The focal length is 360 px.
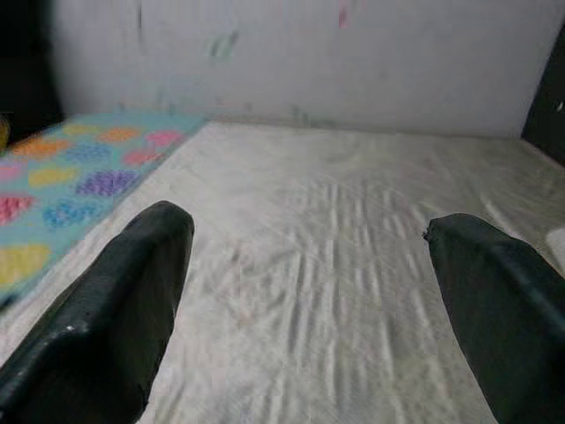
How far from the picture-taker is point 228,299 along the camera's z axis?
593 millimetres

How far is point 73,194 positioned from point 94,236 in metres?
0.215

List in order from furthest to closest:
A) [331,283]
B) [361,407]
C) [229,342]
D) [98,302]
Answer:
[331,283] → [229,342] → [361,407] → [98,302]

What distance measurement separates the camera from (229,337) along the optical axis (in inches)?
20.78

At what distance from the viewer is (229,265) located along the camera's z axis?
2.194 ft

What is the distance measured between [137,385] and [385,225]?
2.539 feet

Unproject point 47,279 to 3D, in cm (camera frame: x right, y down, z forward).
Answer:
(-41.2, 12.3, 62.9)

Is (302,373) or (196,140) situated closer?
(302,373)

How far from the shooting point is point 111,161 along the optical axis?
1.056 meters

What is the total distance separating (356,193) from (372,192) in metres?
0.045

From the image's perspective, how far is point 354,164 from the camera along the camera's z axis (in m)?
1.084

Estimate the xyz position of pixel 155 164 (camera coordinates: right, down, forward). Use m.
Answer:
(-0.370, -0.129, 1.049)

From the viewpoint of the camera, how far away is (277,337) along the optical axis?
0.529m

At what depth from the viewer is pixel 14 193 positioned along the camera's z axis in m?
0.884

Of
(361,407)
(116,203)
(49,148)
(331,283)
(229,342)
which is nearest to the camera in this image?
(361,407)

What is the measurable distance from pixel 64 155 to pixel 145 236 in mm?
1197

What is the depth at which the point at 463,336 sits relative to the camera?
0.088 metres

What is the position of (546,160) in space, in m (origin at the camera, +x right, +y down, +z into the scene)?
(0.828, -0.153, 1.129)

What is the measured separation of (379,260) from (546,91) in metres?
0.961

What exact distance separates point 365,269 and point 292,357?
23.6cm

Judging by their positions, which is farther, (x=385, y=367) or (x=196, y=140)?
(x=196, y=140)

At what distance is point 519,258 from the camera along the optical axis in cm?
7.1
